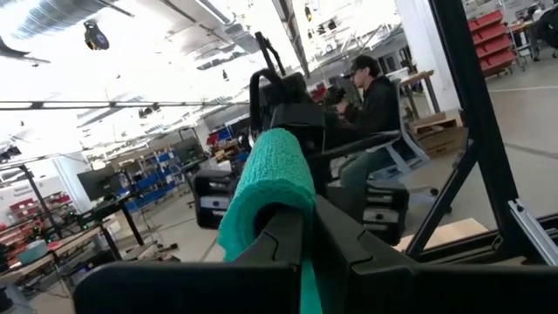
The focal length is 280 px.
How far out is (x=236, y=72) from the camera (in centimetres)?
515.1

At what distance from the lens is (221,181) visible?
0.799 feet

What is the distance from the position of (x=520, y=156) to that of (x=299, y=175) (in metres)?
3.23

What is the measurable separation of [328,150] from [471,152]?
1.280 ft

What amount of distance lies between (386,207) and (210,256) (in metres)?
3.12

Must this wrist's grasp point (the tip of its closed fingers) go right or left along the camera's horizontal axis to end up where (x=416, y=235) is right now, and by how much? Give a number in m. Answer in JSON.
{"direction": "right", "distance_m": 0.254}

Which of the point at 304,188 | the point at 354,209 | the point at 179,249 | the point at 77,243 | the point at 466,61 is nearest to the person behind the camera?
the point at 304,188

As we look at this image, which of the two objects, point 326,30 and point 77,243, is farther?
point 326,30

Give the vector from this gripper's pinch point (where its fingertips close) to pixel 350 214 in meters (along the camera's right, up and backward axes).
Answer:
(0.041, -0.022, -0.101)

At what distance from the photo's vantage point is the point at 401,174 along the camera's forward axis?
7.312 ft

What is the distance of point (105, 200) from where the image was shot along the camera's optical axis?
3.70m

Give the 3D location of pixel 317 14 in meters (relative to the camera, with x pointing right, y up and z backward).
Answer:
(0.629, 2.458, -4.765)

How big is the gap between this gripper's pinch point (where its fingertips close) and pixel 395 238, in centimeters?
14.8

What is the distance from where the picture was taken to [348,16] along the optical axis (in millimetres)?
4749

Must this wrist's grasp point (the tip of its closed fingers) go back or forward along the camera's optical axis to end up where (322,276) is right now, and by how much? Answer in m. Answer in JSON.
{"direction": "back", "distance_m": 0.024}

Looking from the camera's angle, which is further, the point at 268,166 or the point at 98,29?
the point at 98,29

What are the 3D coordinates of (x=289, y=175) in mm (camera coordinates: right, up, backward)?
(3, -6, -97)

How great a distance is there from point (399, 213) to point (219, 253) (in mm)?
3112

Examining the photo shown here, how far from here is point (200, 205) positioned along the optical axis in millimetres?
252

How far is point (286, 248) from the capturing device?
6.4 cm

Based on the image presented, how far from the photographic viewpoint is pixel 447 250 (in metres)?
0.58

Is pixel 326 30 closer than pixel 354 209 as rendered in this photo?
No

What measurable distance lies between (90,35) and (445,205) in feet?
12.25

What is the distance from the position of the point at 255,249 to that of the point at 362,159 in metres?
2.30

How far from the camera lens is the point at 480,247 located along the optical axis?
562 millimetres

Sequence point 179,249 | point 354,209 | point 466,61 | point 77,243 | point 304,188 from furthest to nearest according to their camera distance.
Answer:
1. point 179,249
2. point 77,243
3. point 466,61
4. point 354,209
5. point 304,188

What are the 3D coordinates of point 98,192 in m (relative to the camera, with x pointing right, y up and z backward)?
(-2.383, -0.431, -3.653)
